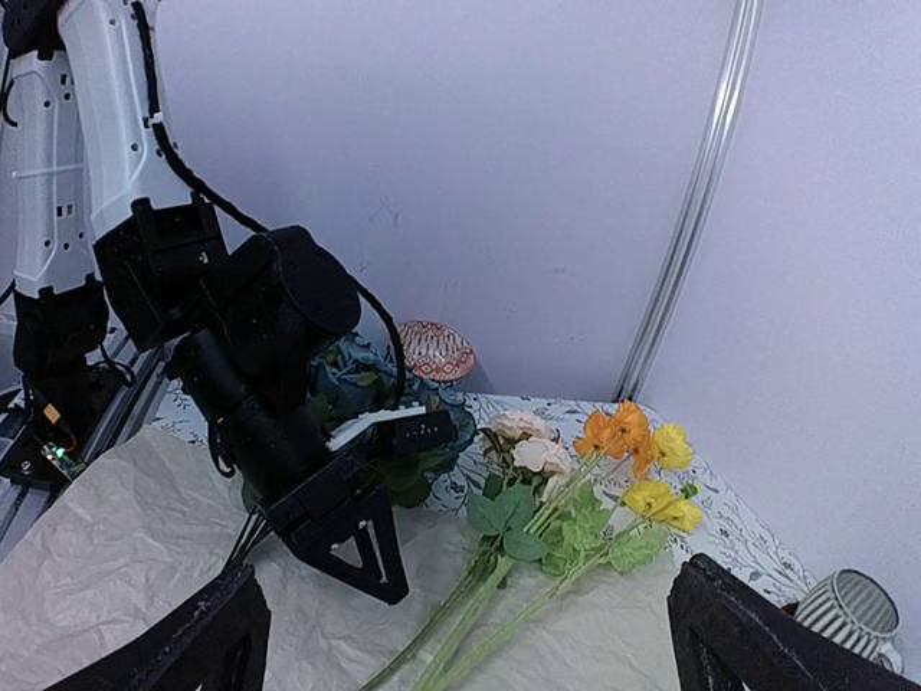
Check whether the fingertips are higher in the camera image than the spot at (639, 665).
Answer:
yes
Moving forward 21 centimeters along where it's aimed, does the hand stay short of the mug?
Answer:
no
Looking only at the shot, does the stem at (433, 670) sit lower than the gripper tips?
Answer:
yes
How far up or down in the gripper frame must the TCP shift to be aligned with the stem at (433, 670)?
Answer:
down by 22.8 centimeters
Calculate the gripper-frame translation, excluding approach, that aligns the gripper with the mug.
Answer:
right by 34.7 centimeters; down by 25.7 centimeters
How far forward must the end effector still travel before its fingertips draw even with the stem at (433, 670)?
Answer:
9.5 centimeters
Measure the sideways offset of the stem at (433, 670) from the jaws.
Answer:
left by 2.0 centimeters
